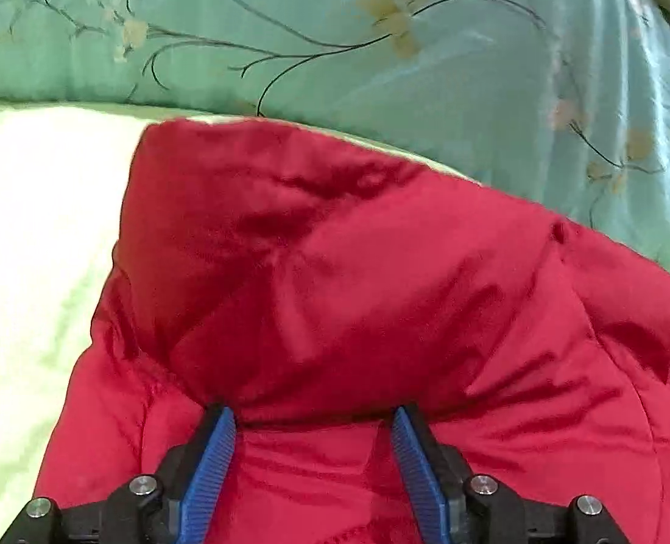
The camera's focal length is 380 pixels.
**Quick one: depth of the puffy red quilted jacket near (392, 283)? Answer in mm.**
It's 104 millimetres away.

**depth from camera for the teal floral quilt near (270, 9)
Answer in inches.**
It's 7.9 inches away.

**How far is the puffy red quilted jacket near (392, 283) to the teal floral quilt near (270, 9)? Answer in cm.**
Estimated: 21.0 centimetres.

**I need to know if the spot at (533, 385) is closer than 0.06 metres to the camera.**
No

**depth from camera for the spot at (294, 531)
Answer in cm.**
About 8.9 centimetres from the camera.

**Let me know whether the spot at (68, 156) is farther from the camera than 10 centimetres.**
Yes

